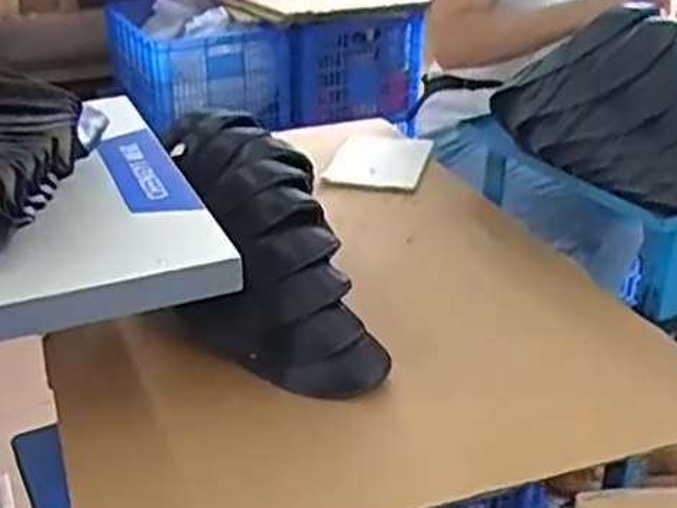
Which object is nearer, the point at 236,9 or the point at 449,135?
the point at 449,135

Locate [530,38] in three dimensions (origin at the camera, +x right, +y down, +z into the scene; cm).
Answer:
(30.8, -34.8, 145.5)

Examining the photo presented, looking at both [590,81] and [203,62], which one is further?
[203,62]

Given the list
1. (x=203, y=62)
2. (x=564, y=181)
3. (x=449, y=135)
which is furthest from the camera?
(x=203, y=62)

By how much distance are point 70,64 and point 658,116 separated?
202.5 centimetres

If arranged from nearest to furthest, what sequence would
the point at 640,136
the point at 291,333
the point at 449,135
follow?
1. the point at 291,333
2. the point at 640,136
3. the point at 449,135

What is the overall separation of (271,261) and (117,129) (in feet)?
1.071

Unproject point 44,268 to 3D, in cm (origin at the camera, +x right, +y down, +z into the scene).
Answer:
(-26.8, 1.3, 79.2)

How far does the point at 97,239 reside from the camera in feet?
2.799

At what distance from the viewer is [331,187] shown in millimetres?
1387

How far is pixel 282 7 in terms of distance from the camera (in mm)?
2778

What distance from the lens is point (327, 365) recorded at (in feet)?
3.022

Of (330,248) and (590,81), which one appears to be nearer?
(330,248)

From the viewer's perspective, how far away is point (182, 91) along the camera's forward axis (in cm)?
223.3

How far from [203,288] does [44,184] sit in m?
0.197

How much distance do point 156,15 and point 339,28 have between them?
624 mm

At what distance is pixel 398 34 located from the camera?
2384 mm

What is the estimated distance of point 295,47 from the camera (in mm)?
2278

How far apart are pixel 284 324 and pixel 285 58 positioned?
1.538 meters

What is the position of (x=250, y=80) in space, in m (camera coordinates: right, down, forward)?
(-0.226, -0.448, 2.278)

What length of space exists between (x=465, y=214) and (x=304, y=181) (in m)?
0.401

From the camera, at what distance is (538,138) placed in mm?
1131

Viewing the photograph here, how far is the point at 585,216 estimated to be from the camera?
1.388 meters
